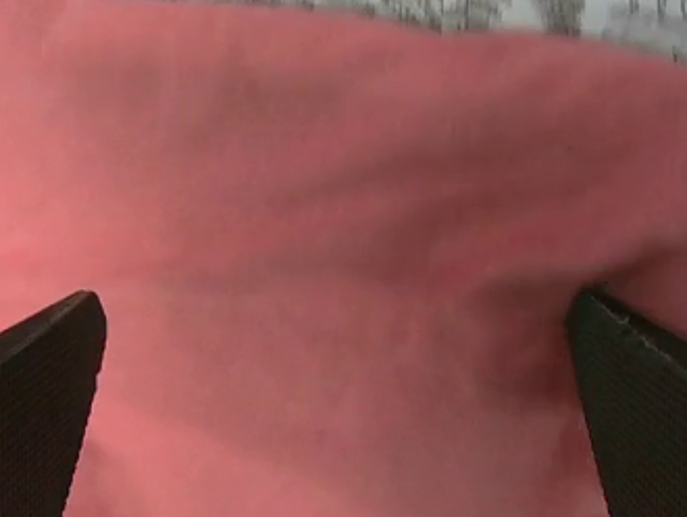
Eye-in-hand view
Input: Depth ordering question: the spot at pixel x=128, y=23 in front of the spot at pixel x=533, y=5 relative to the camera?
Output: No.
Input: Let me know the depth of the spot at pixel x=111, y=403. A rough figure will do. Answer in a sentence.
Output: The spot at pixel x=111, y=403 lies at roughly 8 inches from the camera.
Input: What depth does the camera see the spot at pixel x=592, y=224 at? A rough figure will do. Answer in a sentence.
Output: The camera sees the spot at pixel x=592, y=224 at a depth of 6 inches.
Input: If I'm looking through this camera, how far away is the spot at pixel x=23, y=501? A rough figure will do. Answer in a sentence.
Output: By my estimate, the spot at pixel x=23, y=501 is 5 inches from the camera.
